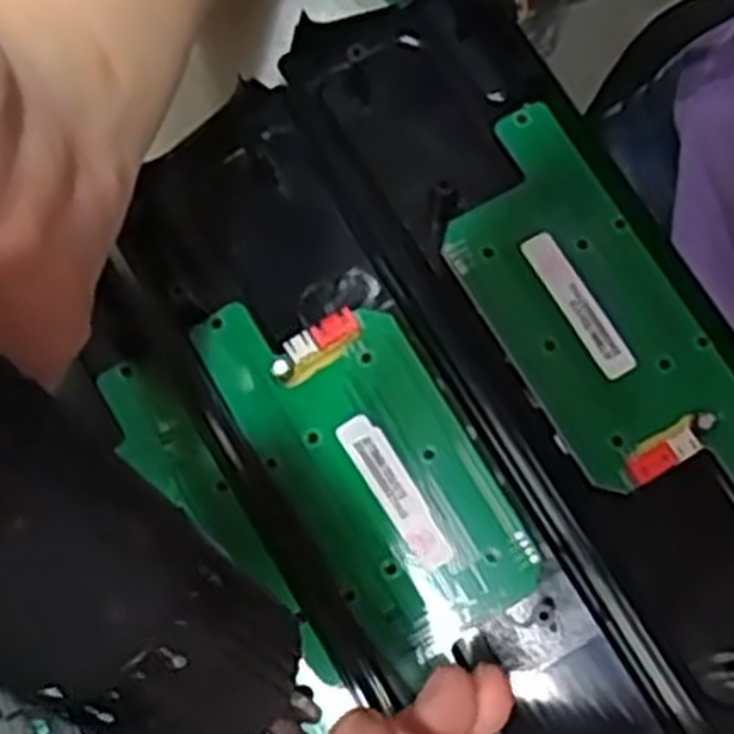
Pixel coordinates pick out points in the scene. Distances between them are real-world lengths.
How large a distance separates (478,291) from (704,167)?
0.197 meters

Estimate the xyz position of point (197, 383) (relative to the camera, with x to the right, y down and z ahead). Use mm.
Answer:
(-49, 5, 308)

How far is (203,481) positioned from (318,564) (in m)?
0.041

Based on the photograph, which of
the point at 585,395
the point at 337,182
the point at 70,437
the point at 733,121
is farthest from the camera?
the point at 733,121

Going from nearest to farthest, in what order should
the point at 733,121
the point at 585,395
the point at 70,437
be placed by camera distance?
1. the point at 70,437
2. the point at 585,395
3. the point at 733,121

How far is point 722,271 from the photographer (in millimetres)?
452

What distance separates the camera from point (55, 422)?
0.456ft

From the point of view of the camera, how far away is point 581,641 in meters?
0.284

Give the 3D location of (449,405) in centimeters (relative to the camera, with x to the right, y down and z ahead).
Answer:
(2.4, 1.1, 29.8)

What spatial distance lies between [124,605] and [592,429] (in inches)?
7.07

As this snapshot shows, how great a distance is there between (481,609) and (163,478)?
97 mm

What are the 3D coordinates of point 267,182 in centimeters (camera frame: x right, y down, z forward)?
(-3.0, -5.7, 32.8)

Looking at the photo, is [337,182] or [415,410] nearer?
[415,410]

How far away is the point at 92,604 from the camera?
13.7 centimetres

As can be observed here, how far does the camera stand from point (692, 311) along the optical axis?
0.989 feet

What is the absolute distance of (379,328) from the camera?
0.992 feet

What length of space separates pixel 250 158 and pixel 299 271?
0.040 m

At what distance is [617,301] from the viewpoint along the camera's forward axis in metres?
0.304

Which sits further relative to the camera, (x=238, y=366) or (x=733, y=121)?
(x=733, y=121)

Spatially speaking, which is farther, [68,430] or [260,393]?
[260,393]

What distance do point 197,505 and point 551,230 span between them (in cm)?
13.1

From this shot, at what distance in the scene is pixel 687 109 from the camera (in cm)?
46.2

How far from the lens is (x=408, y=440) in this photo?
296 millimetres
